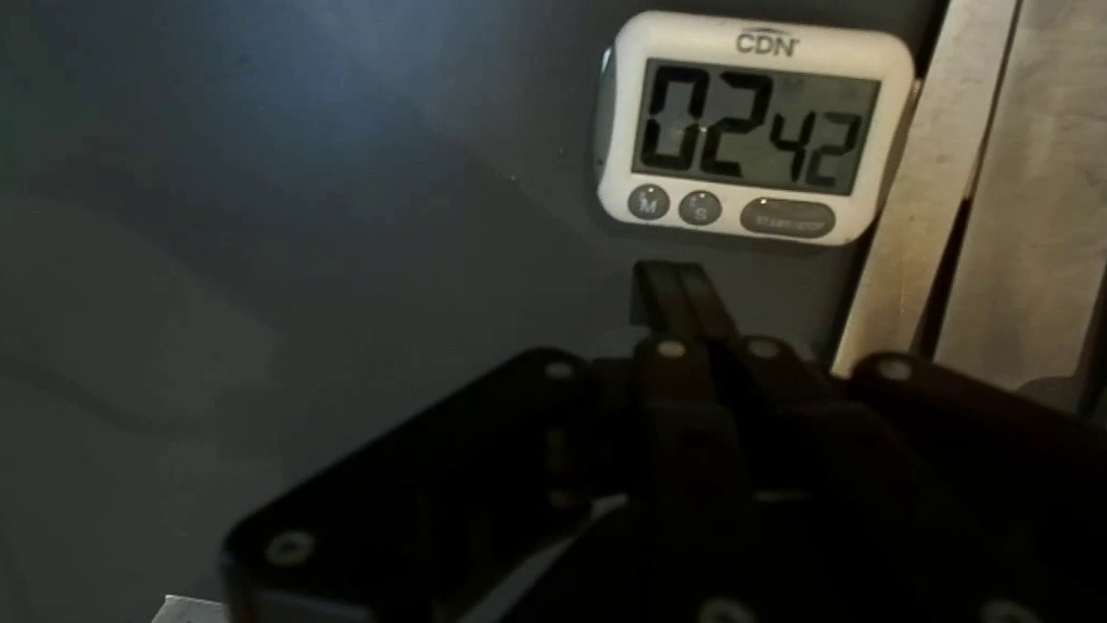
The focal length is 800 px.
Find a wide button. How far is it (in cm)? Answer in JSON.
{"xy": [774, 217], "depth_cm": 22.9}
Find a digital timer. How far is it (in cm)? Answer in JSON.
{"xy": [750, 105], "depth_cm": 22.0}
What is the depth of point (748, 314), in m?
0.27
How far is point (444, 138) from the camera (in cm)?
26.1
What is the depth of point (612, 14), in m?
0.24
